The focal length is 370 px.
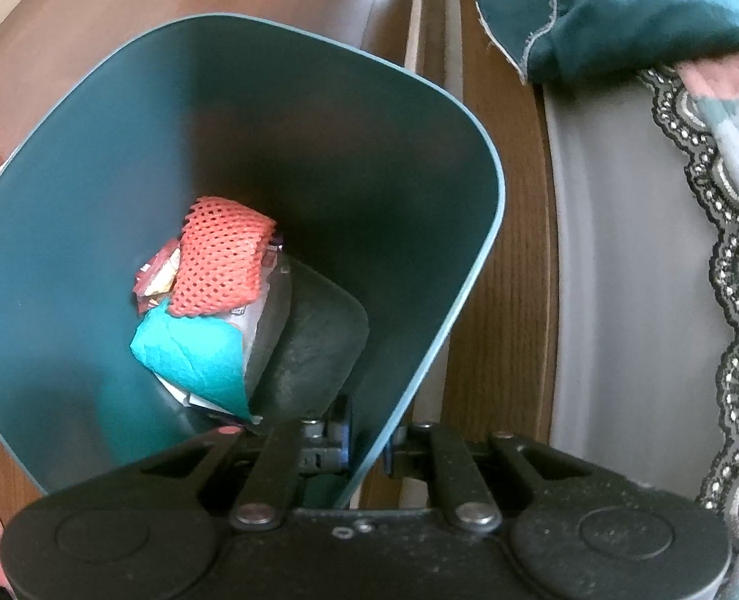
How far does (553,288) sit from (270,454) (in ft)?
0.701

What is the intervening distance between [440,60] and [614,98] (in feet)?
1.338

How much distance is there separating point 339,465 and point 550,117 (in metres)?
0.284

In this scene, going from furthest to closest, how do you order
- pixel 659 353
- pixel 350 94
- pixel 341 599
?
pixel 659 353, pixel 350 94, pixel 341 599

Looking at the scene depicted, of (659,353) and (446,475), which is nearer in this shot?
(446,475)

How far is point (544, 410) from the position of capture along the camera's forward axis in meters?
0.209

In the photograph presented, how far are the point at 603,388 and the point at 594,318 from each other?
0.045 m

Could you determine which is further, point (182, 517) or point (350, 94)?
point (350, 94)

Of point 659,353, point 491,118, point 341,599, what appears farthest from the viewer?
point 491,118

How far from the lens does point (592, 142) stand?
0.692 feet

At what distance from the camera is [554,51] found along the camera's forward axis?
0.193m

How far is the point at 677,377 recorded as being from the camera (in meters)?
0.145

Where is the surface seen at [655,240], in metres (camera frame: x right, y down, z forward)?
(0.165, -0.037, 0.166)

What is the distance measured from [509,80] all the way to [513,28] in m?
0.053

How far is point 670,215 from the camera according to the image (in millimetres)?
154

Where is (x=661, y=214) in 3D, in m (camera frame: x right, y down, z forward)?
(0.168, -0.052, 0.160)

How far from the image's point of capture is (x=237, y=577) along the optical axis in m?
0.038

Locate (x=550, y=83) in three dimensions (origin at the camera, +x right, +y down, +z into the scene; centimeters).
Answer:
(14.7, -18.0, 23.9)

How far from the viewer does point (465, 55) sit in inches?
14.09

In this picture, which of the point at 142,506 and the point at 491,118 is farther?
the point at 491,118

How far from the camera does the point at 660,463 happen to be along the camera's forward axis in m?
0.143

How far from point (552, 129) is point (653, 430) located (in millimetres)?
224

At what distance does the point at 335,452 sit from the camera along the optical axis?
0.094 metres
